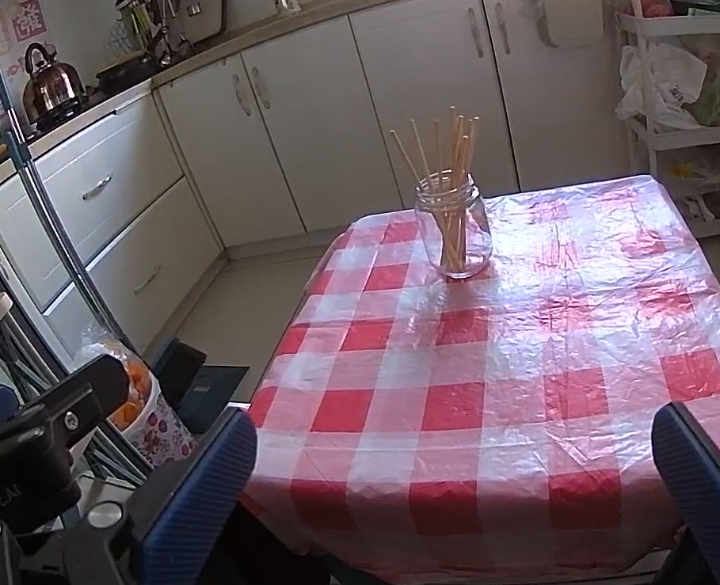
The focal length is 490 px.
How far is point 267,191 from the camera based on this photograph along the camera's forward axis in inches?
64.18

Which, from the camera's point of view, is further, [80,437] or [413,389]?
[413,389]

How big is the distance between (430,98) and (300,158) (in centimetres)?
46.5

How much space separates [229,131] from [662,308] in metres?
1.432

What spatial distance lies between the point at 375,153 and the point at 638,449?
4.140 ft

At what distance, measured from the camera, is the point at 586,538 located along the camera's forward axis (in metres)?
0.322

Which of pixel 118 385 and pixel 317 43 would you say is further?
pixel 317 43

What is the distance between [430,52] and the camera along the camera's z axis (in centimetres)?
120.6

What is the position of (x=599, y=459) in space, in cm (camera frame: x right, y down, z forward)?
(17.8, 13.1, 32.6)

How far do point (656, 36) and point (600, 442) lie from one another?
3.082 ft

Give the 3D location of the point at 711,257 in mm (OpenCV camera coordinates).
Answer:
(878, -84, 997)

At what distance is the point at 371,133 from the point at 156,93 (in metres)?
0.788

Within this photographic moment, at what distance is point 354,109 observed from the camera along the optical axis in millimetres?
1374

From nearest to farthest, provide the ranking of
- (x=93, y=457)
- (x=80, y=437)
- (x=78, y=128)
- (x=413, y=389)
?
(x=80, y=437), (x=413, y=389), (x=93, y=457), (x=78, y=128)

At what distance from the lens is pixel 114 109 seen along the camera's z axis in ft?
4.343

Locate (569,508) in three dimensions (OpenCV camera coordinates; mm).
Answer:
(149, 164, 315)

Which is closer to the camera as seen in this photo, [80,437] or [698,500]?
[698,500]

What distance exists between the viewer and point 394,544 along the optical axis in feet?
1.288

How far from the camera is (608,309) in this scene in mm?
457

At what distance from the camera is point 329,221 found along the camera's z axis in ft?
5.392

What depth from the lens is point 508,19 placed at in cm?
108.0

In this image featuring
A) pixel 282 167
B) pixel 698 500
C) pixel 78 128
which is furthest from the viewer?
pixel 282 167

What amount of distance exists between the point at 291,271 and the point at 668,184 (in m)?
1.207
